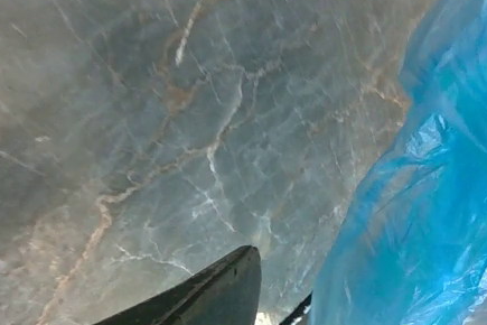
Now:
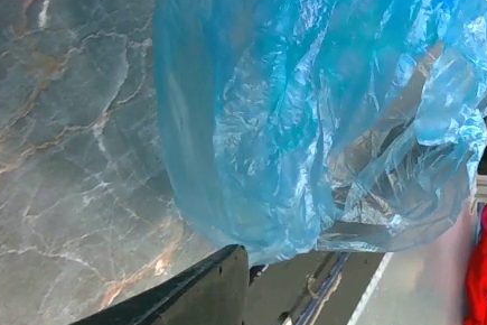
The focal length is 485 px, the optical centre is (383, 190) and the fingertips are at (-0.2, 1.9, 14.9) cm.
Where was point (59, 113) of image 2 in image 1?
[182, 139]
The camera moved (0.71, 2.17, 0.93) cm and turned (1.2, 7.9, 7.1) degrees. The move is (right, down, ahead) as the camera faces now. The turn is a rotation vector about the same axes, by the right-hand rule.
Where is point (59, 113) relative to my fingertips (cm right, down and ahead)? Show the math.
Same point in image 1: (182, 139)
Lens distortion: small
With the camera's turn undone = (182, 139) rotated by (-1.2, -7.9, -7.1) degrees = (94, 177)
Parallax in y = 177 - 113 = 64 px
Pixels from centre = 177 - 190 = -13 px
Depth = (focal length × move down - pixels from centre × move ahead) / parallax = (485 × 2.17 - (-13) × 0.93) / 64 = (1052.45 - (-12.09)) / 64 = 1064.54 / 64 = 16.6 cm
Right of the camera = (x - centre x) × depth / focal length = (59 - 383) × 16.6 / 485 = -11.1 cm
Down from the camera = (y - centre y) × depth / focal length = (113 - 190) × 16.6 / 485 = -2.6 cm
From the fingertips = (right, down, depth) - fingertips = (-11.1, -2.6, 16.6) - (-0.2, 1.9, 14.9) = (-10.9, -4.5, 1.7) cm
Between the fingers? no
